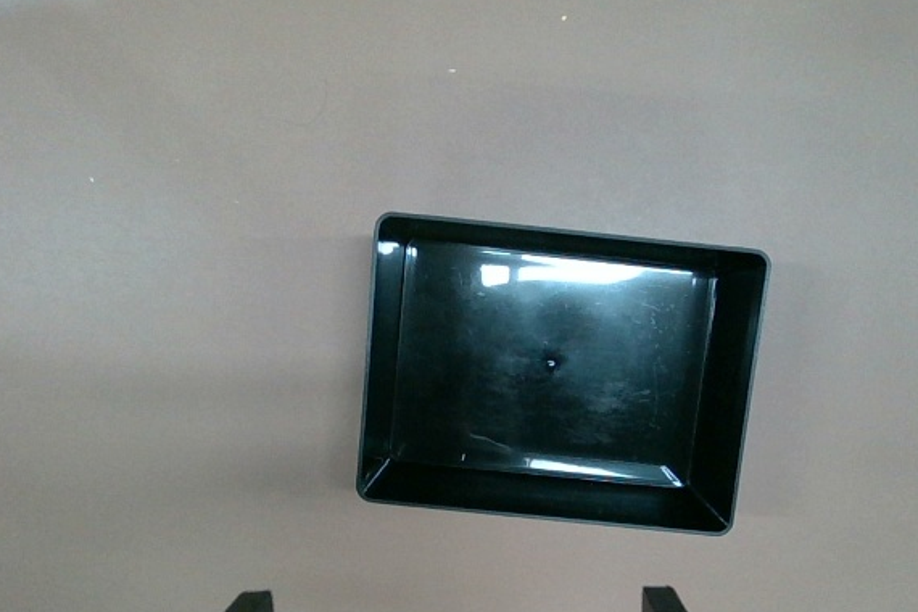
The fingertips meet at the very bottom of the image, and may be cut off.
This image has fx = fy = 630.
Is the box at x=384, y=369 at a distance of less than 270 millimeters from the tips of the gripper fingers? Answer: no
